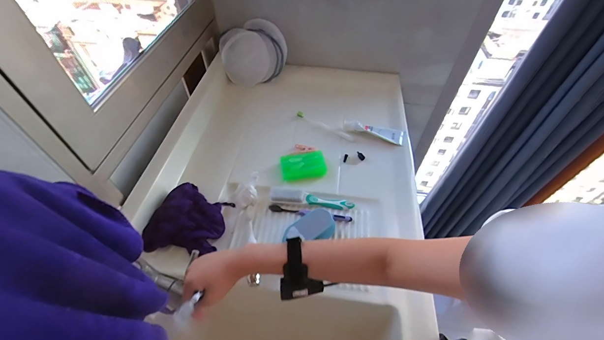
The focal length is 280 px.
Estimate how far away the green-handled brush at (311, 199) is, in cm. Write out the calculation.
Edge pixels: (269, 195), (354, 203)
Actual span across the view ≈ 18.9 cm
Span in the image = sqrt((354 - 269)^2 + (203 - 195)^2) = 85 px
Depth = focal length * actual span / span in the image = 280 * 18.9 / 85 = 62.3 cm
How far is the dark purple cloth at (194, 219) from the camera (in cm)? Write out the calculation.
Edge pixels: (182, 183), (154, 251)
Actual span across the view ≈ 15.1 cm
Span in the image = sqrt((182 - 154)^2 + (251 - 183)^2) = 74 px
Depth = focal length * actual span / span in the image = 280 * 15.1 / 74 = 57.1 cm
